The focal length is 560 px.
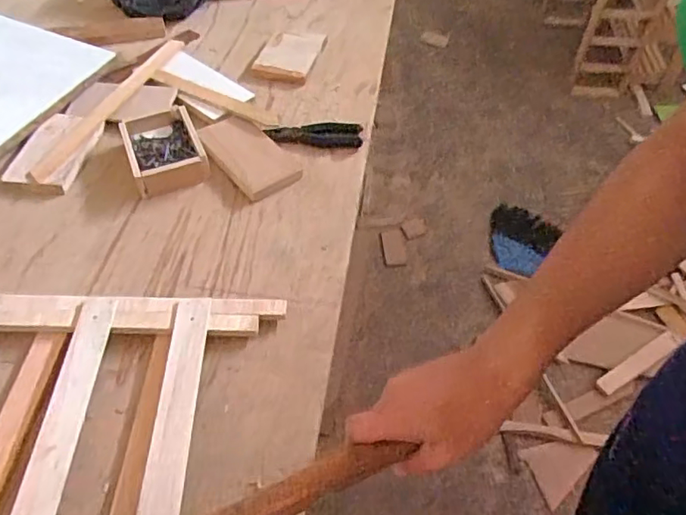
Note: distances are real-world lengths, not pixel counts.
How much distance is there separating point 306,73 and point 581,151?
1.337m

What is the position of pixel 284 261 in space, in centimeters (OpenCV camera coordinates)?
(-7.2, 0.3, 68.8)

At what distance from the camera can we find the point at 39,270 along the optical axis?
2.199 feet

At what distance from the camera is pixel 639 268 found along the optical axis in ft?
1.370

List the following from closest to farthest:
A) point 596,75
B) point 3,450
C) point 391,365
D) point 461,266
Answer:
1. point 3,450
2. point 391,365
3. point 461,266
4. point 596,75

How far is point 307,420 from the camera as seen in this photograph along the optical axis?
57.3 cm

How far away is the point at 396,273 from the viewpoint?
1.593m

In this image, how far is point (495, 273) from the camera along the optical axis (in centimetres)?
157.1

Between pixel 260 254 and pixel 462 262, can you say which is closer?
pixel 260 254

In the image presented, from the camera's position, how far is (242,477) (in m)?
0.537

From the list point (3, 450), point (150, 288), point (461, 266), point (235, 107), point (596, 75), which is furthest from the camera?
point (596, 75)

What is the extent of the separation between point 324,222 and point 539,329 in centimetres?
36.0

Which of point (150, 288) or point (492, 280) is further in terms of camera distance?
point (492, 280)

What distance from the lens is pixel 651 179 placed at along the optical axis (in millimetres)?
406

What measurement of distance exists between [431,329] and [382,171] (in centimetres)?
61.8

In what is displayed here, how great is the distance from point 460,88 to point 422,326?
4.070 ft

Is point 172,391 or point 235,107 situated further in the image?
point 235,107

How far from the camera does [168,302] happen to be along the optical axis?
61.9 centimetres

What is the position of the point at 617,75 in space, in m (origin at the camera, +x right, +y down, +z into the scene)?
(1.030, -0.683, 2.021)

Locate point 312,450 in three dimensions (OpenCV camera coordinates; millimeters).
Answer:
(-29, 180, 557)

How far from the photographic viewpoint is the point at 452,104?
2.251 meters

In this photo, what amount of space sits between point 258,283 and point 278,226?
0.304ft

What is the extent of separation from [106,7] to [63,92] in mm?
442
